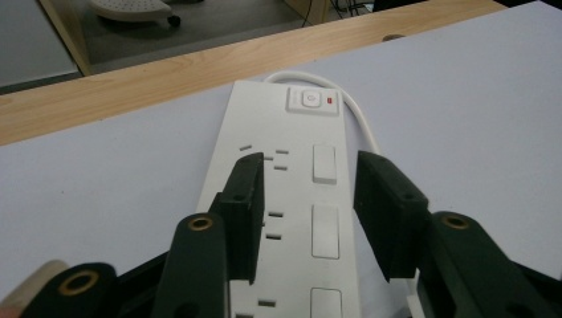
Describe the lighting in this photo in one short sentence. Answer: The lighting is soft and rather dim, with no harsh shadows on the tabletop.
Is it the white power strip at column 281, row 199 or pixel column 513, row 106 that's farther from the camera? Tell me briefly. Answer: Pixel column 513, row 106, by depth.
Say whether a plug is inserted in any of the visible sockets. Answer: No, the visible sockets are all empty.
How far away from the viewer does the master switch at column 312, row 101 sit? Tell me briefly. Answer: Somewhere near 211 millimetres.
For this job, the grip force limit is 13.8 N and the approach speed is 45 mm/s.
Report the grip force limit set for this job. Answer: 13.8 N
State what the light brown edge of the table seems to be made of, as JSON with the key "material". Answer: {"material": "wood"}
